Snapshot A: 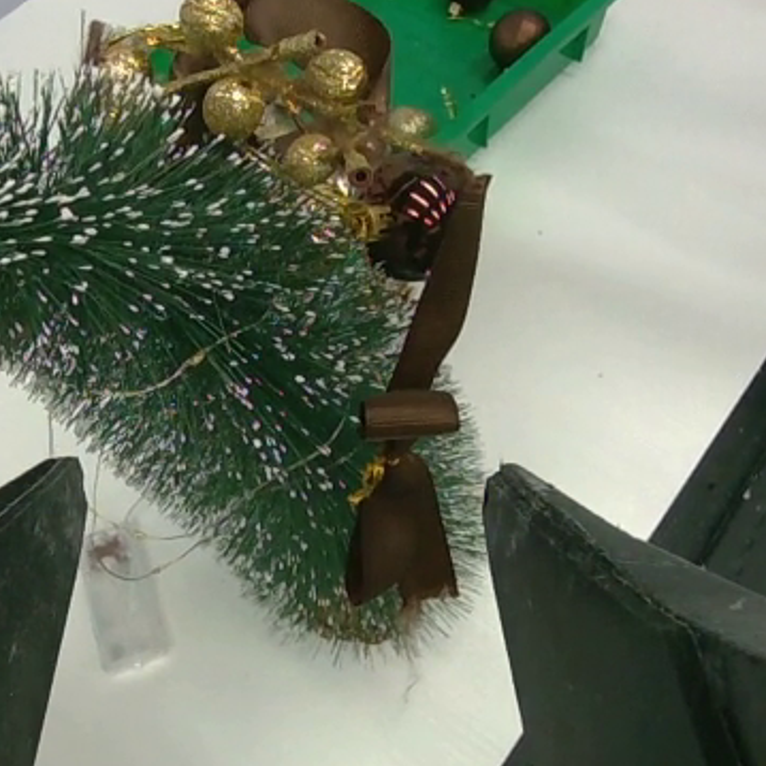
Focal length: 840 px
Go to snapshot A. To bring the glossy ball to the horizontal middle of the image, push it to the right.
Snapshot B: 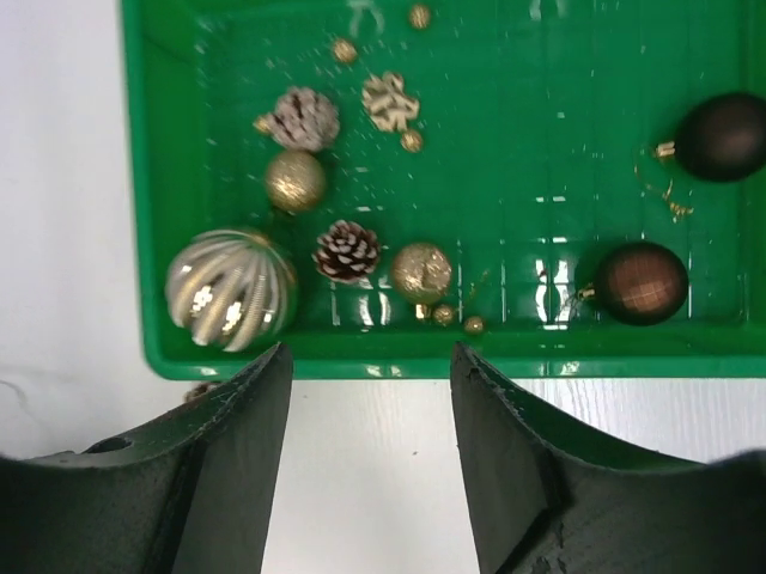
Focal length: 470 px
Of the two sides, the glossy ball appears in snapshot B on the right.
